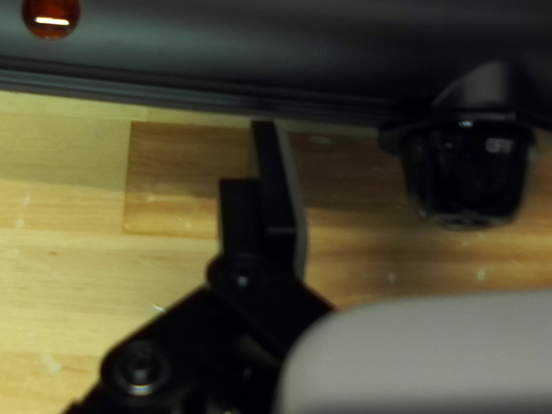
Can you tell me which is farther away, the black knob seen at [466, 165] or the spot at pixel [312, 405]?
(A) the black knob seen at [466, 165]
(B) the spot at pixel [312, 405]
A
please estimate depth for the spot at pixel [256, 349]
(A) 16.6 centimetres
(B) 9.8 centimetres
B
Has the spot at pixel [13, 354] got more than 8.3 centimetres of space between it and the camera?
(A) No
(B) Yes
B
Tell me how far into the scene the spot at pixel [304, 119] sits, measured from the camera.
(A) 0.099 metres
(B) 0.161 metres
B
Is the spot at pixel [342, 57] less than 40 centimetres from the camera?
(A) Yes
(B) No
A
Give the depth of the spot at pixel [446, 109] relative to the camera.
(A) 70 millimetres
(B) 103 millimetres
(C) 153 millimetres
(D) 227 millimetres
C
